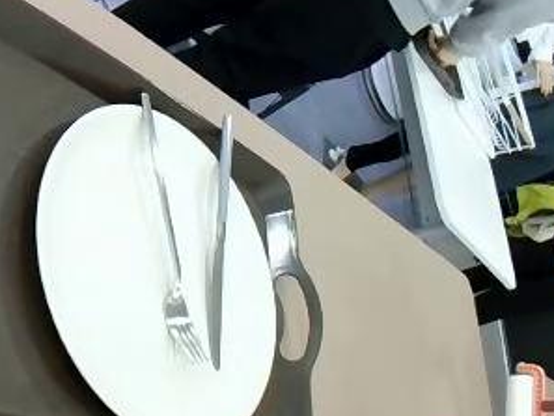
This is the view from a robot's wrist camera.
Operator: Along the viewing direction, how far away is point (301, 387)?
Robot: Roughly 59.1cm from the viewpoint.
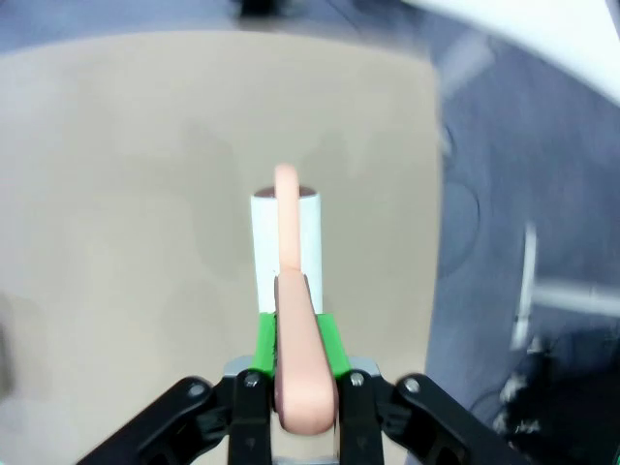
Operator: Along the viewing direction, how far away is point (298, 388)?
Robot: Roughly 9.7cm from the viewpoint.
